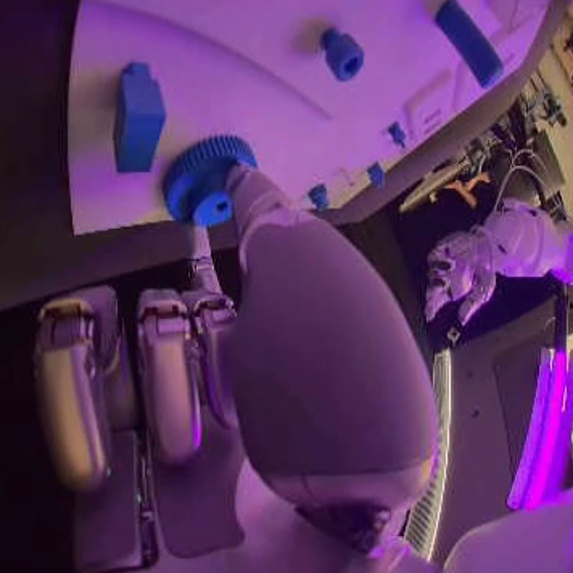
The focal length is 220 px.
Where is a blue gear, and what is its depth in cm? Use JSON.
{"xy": [193, 187], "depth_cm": 12.5}
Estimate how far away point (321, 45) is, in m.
0.066
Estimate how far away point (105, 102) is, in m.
0.061
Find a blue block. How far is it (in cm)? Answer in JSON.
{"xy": [140, 119], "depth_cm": 5.3}
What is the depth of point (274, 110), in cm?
10.7
